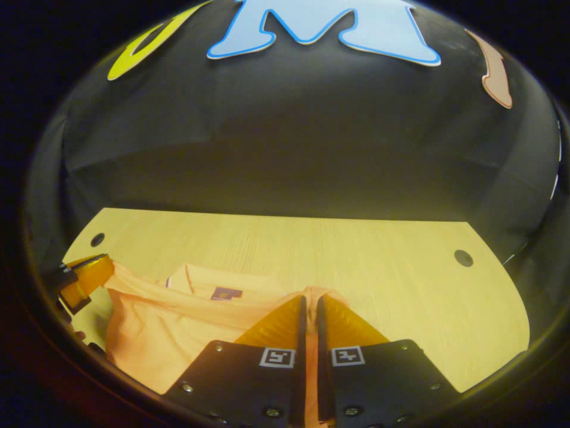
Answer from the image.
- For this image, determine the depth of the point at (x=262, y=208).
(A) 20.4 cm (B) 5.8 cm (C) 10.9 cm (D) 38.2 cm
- D
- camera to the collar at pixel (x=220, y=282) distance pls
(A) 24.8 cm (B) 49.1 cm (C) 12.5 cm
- A
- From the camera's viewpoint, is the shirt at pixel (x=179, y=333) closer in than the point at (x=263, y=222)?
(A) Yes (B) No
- A
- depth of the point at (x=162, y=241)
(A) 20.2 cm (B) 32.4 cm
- B
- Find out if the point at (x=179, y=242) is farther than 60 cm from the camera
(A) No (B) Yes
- A
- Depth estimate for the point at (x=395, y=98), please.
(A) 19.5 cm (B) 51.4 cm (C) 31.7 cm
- A
